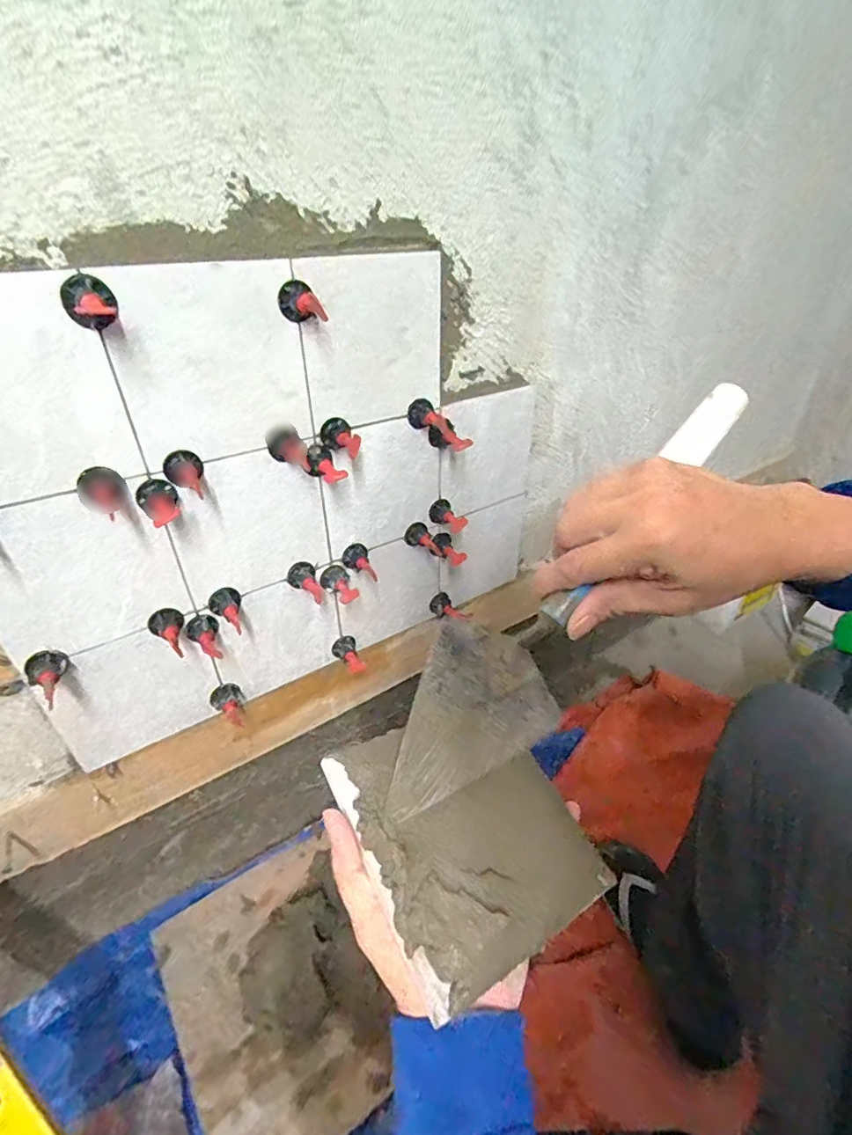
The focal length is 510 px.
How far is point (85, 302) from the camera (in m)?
0.324
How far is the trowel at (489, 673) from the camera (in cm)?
35.4
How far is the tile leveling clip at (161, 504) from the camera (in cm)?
42.9
